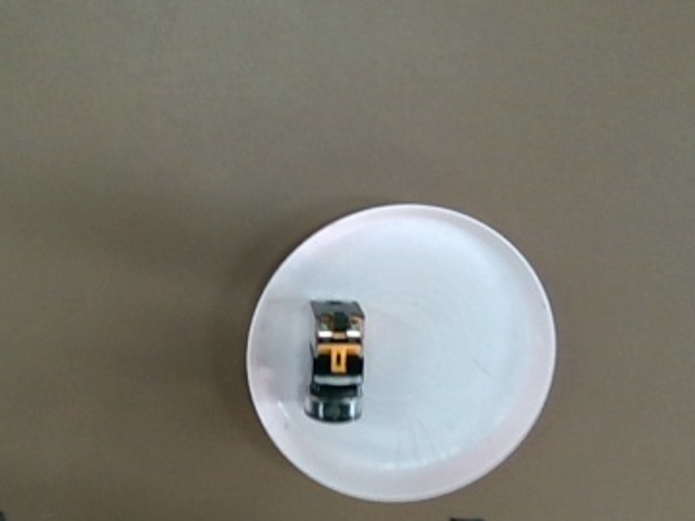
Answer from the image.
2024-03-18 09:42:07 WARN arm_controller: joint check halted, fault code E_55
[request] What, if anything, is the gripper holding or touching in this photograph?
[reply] The gripper does not appear to be holding or touching anything.
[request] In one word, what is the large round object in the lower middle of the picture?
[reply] Plate
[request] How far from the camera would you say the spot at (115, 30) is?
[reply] 16.1in.
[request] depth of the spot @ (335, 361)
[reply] 16.8in.
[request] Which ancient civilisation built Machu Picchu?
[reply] The Inca civilisation
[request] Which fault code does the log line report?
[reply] The log line reports fault code E_55.
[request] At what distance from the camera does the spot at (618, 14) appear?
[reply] 17.5in.
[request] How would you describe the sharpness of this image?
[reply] Slightly soft and grainy
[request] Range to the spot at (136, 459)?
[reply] 18.2in.
